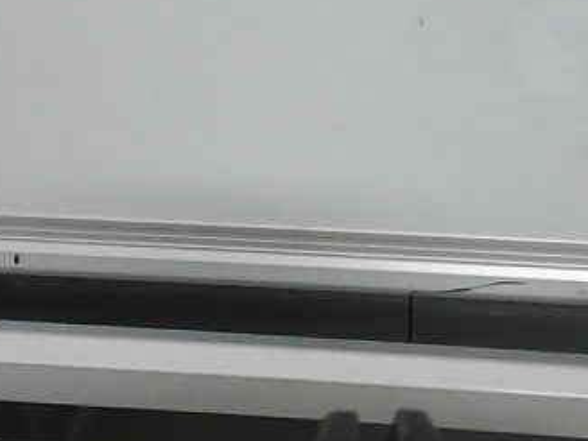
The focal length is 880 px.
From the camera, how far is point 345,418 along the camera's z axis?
108 mm

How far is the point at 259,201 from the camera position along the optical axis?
0.820 ft

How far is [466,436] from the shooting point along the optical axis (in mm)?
299

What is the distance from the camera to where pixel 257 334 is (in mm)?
290

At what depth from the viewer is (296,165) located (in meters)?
0.24

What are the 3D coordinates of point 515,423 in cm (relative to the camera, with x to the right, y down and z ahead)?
(7.1, 6.6, 28.1)

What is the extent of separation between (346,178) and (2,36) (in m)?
0.09

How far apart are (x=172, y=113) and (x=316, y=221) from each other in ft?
0.16

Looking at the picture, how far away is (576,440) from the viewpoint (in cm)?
29.2

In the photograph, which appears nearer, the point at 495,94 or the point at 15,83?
the point at 495,94

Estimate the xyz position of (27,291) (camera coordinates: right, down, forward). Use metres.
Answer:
(-0.082, 0.022, 0.284)

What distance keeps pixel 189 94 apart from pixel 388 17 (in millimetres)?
56

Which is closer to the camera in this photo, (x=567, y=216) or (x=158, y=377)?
(x=567, y=216)

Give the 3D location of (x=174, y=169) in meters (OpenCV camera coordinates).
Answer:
(-0.033, -0.014, 0.248)

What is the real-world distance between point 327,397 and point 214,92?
10.9 cm

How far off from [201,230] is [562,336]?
0.12 m

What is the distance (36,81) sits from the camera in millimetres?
239

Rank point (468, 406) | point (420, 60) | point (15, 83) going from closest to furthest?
1. point (420, 60)
2. point (15, 83)
3. point (468, 406)

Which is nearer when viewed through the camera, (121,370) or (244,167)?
(244,167)

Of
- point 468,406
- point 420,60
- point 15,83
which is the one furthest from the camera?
point 468,406

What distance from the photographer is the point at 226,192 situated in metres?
0.25

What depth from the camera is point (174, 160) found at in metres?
0.25

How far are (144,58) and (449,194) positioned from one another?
0.09 meters
